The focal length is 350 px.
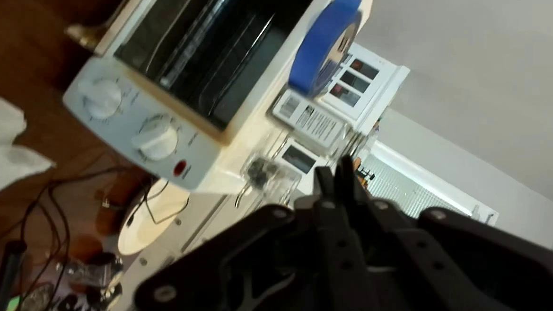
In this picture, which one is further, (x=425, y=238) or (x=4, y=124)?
(x=4, y=124)

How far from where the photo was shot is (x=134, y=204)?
0.634 m

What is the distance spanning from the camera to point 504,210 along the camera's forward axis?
7.723 feet

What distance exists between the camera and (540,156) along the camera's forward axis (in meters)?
2.154

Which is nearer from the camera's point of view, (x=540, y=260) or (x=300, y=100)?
(x=540, y=260)

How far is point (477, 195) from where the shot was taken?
7.849ft

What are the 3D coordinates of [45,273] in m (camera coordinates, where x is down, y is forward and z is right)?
(0.190, 0.552, -0.372)

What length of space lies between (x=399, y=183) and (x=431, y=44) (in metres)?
0.953

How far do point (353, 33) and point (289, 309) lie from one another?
376 mm

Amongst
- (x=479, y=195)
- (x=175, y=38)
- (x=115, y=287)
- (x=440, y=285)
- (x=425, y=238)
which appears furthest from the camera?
(x=479, y=195)

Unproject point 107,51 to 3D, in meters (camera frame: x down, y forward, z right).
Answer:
(-0.110, 0.364, -0.180)

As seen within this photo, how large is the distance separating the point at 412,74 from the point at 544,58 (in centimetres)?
69.1

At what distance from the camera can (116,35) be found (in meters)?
0.360

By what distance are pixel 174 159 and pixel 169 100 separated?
63mm

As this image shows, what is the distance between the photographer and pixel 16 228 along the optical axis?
44.3 centimetres

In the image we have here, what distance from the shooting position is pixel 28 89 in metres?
0.351

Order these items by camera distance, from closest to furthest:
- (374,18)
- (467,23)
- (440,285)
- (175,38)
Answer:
(440,285), (175,38), (467,23), (374,18)

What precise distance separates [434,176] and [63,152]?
2.420m

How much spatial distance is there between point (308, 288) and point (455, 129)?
2.617 meters

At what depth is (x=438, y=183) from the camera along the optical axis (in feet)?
7.930

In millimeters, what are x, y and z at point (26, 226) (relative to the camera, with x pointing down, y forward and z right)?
(95, 459, -334)

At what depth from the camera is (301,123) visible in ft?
1.182

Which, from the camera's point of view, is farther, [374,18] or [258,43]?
[374,18]
